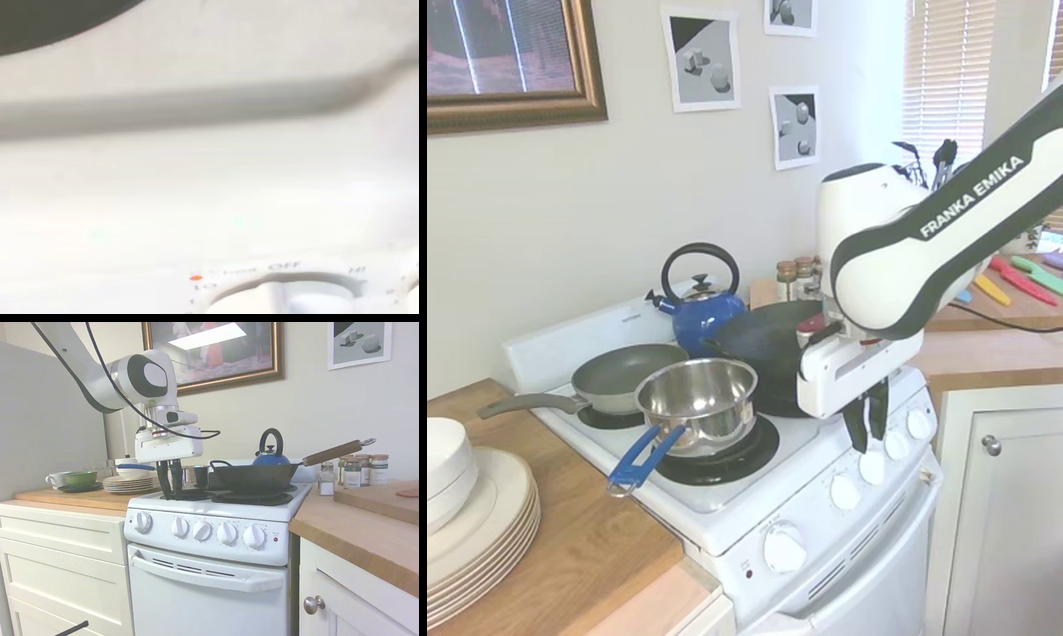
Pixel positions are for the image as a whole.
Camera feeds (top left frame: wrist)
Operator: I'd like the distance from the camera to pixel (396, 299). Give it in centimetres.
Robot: 24.1 cm.
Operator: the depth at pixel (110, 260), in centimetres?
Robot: 18.5 cm.
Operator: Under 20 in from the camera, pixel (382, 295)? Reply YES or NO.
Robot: YES.
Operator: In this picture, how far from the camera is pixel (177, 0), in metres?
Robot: 0.181 m.
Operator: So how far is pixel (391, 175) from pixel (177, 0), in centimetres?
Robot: 7.1 cm.
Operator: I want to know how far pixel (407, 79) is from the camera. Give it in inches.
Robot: 6.9 in.
